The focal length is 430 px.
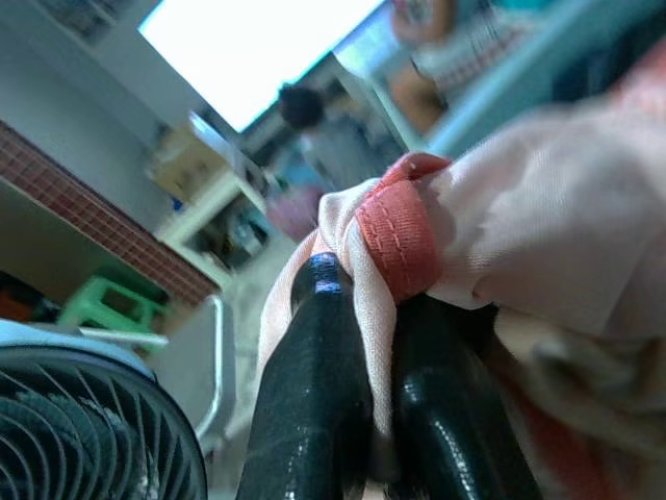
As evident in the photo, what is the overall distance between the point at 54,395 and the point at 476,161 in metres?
0.35

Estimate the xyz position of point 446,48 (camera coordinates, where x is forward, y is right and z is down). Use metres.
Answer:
(0.904, 0.238, -0.440)

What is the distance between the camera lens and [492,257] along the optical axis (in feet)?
0.23

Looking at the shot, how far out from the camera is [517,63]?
0.988ft

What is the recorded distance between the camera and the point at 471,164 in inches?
3.17

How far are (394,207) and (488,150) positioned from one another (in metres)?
0.03

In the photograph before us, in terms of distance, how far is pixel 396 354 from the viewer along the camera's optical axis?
6.3cm

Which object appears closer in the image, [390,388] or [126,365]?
[390,388]

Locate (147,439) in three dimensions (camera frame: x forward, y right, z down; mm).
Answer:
(329, -150, 148)

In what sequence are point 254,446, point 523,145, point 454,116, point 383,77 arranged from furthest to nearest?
1. point 383,77
2. point 454,116
3. point 523,145
4. point 254,446

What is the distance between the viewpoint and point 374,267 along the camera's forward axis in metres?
0.07

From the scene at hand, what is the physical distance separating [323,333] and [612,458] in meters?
0.07

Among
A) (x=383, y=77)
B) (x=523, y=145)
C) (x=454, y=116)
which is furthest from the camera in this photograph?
(x=383, y=77)

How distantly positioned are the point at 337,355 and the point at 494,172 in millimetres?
46

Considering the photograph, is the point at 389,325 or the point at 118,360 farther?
the point at 118,360

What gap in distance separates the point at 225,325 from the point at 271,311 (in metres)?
0.82

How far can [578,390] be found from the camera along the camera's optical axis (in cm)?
8.3

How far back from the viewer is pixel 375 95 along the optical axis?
1157 millimetres

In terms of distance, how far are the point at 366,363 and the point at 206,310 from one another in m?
0.93

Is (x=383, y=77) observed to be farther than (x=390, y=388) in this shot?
Yes

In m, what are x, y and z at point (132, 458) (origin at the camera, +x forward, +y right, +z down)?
(0.330, -0.162, 0.164)

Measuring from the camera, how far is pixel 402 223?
69mm

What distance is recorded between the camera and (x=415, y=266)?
0.221 feet
